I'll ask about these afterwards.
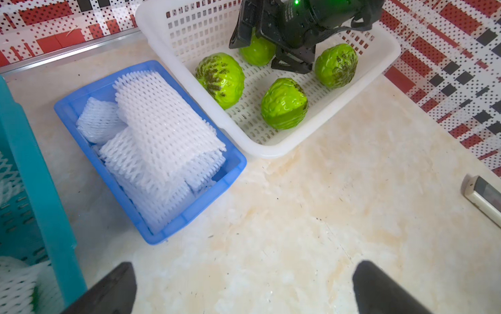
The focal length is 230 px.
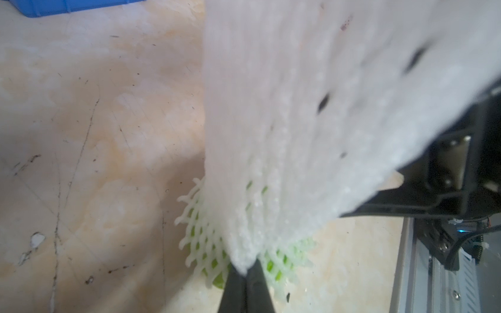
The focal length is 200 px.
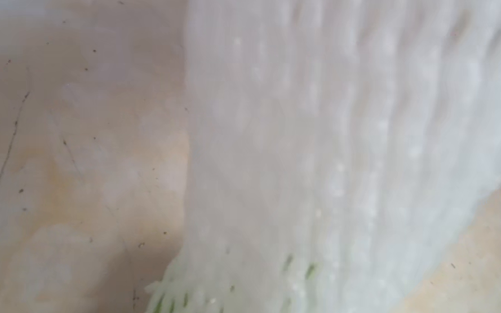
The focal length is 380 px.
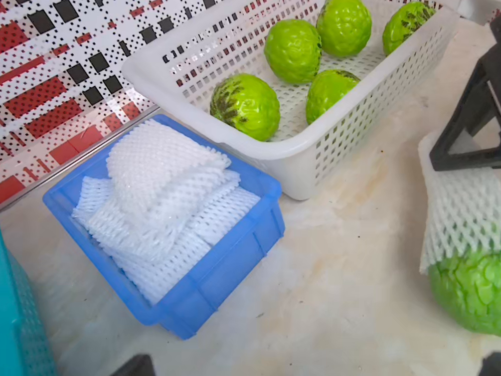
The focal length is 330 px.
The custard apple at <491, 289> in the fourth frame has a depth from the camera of 17.6cm.
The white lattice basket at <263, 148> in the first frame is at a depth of 22.9cm.
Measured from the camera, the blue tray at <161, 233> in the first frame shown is 21.7cm away.
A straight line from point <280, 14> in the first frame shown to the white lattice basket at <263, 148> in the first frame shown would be 17.7cm long.
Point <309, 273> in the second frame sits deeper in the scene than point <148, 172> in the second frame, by 2.9cm.
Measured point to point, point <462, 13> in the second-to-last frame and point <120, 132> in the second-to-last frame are 17.6cm apart.
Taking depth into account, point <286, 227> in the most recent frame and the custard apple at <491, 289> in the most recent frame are 17.7cm apart.
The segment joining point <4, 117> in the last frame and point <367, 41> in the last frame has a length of 48.2cm.
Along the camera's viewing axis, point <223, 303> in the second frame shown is 6.8cm out.
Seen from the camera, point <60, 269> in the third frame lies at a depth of 15.5cm.
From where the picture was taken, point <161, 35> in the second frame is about 21.2cm away.
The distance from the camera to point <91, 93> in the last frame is 53.0cm.
